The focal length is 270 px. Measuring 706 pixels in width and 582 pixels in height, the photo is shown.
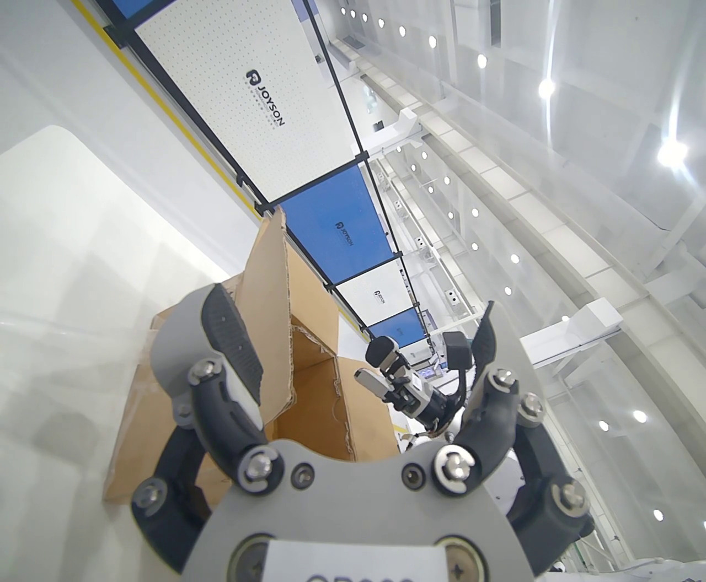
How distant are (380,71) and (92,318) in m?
14.82

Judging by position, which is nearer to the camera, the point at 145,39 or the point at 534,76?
the point at 145,39

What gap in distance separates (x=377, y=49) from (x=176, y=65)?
1386.2cm

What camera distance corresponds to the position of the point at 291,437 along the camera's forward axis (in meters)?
0.51

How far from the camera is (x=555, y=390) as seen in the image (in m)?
8.11

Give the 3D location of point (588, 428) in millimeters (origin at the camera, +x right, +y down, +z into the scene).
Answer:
(6882, 4158, 7455)

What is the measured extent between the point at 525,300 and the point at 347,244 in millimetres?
8181

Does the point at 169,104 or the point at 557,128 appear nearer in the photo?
the point at 169,104

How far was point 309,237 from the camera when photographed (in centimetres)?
290.8

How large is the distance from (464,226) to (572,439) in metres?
7.87

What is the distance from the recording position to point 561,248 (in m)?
7.03

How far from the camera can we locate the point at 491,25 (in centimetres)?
760.0

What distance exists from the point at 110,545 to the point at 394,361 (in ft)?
1.26

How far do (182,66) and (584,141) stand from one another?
30.200 ft

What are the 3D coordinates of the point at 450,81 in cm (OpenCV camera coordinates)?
(339.3, -782.8, 947.5)

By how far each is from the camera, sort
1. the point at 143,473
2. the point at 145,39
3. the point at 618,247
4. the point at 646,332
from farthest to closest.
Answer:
the point at 618,247 > the point at 646,332 > the point at 145,39 > the point at 143,473

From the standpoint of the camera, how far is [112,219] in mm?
372

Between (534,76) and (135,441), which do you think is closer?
(135,441)

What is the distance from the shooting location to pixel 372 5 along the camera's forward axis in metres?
10.50

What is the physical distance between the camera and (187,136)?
1.81 m

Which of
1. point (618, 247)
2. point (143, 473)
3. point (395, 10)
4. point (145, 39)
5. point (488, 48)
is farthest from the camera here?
point (395, 10)

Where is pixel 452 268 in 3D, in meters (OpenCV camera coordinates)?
(3.538, -0.858, 10.065)

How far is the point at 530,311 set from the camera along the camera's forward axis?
8.68m
